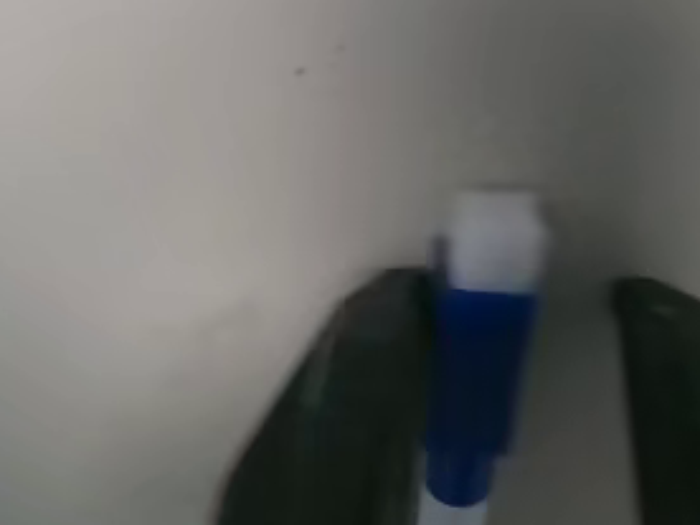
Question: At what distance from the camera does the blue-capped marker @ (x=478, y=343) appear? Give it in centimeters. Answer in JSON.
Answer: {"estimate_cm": 11.9}

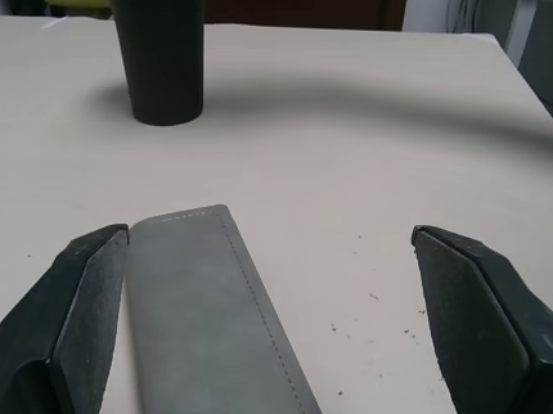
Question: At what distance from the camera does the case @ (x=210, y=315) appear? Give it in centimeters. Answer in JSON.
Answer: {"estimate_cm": 20.0}

